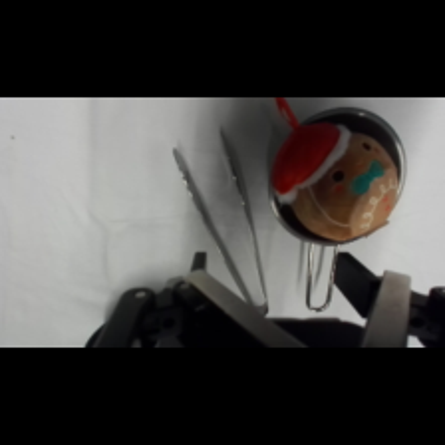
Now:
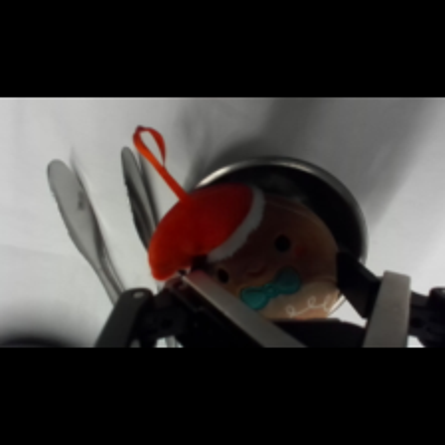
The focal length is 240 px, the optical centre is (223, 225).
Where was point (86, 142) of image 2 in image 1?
[187, 135]
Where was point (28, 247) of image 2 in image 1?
[151, 221]
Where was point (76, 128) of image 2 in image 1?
[181, 127]
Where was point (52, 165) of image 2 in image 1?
[174, 151]
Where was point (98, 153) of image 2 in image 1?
[196, 141]
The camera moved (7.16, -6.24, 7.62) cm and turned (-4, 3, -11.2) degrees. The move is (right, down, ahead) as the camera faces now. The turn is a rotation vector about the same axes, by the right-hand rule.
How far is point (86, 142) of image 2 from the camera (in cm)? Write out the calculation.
Same point in image 1: (187, 135)
Lens distortion: small
Without the rotation = (187, 135) rotated by (4, -3, 11.2) degrees = (193, 108)
Parallax in x = 193 - 86 = 107 px
Pixels from centre = 193 - 223 = -30 px
Depth = (focal length * move right - pixels from centre * move ahead) / parallax = (240 * 7.16 - (-30) * 7.62) / 107 = (1718.4 - (-228.6)) / 107 = 1947 / 107 = 18.2 cm
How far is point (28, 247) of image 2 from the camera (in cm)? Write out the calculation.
Same point in image 1: (151, 221)
Lens distortion: small
Without the rotation = (151, 221) rotated by (4, -3, 11.2) degrees = (141, 189)
Parallax in x = 141 - 28 = 113 px
Pixels from centre = 141 - 223 = -82 px
Depth = (focal length * move right - pixels from centre * move ahead) / parallax = (240 * 7.16 - (-82) * 7.62) / 113 = (1718.4 - (-624.84)) / 113 = 2343.24 / 113 = 20.7 cm
